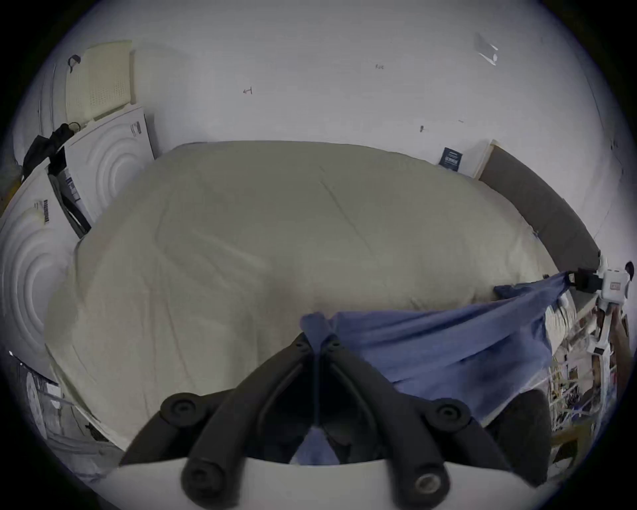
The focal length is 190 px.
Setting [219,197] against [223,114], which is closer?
[219,197]

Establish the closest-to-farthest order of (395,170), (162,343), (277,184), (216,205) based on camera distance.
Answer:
1. (162,343)
2. (216,205)
3. (277,184)
4. (395,170)

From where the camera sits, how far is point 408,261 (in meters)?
0.346

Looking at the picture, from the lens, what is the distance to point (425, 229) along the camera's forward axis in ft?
1.394

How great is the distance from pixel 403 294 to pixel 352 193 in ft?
1.015

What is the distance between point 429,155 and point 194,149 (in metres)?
1.351

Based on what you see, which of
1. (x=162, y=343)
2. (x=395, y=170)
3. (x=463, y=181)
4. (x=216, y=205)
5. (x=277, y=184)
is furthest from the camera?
(x=463, y=181)

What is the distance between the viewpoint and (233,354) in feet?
0.686

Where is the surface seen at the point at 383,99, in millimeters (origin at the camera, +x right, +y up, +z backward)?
(338, 818, -725)

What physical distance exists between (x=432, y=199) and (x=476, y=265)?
0.288 meters

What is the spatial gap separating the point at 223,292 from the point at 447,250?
0.479m

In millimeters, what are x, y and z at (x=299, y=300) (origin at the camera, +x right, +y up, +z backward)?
(-28, -66, -270)

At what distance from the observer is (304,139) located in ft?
2.931

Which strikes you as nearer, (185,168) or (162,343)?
(162,343)

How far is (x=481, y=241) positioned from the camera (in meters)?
0.439

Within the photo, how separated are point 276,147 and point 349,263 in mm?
678

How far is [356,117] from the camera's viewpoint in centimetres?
80.5

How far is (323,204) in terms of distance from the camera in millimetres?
437

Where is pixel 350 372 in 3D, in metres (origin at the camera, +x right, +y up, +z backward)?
(0.014, -0.051, -0.071)

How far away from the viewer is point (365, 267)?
12.75 inches

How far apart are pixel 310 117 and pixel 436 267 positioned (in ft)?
3.008

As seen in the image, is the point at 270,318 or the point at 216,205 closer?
the point at 270,318

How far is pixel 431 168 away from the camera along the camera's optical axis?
2.753 ft
